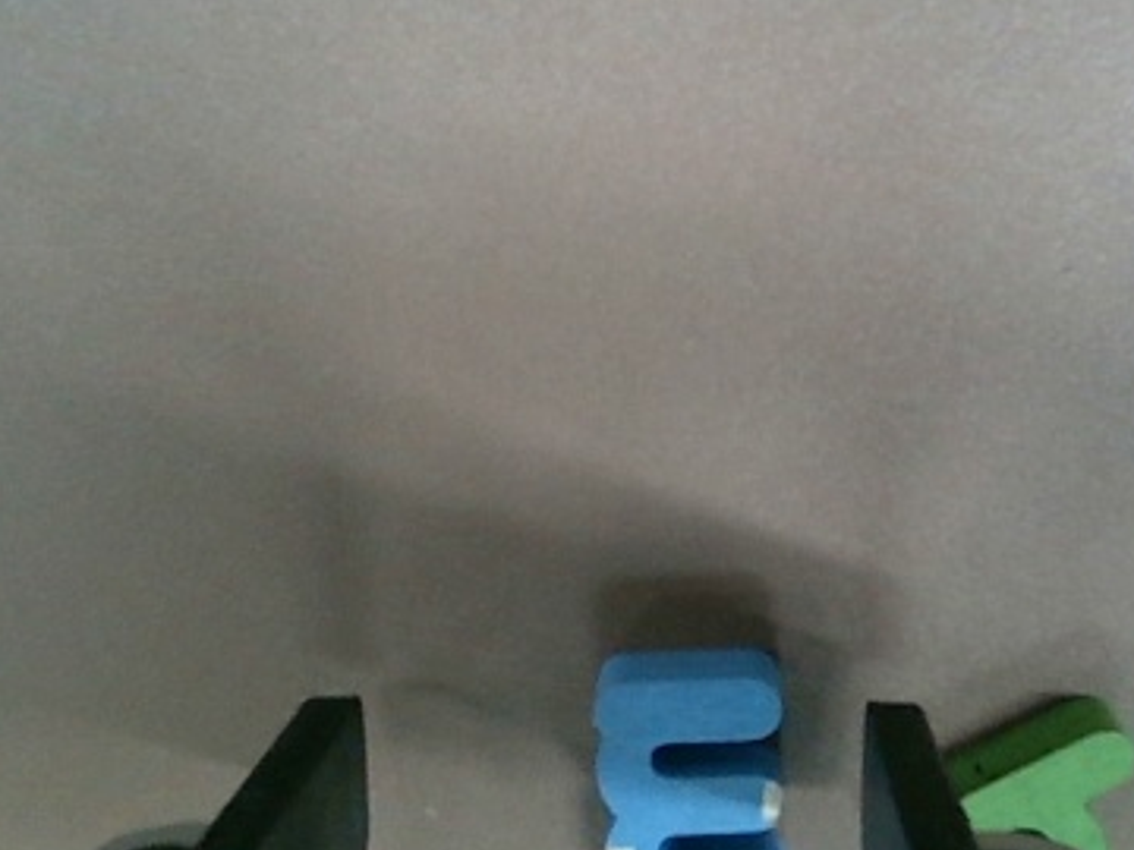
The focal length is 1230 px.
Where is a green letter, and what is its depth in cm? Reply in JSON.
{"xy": [1050, 782], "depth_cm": 15.6}
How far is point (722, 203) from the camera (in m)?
0.145
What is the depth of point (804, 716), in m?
0.163
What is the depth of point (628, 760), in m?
0.156
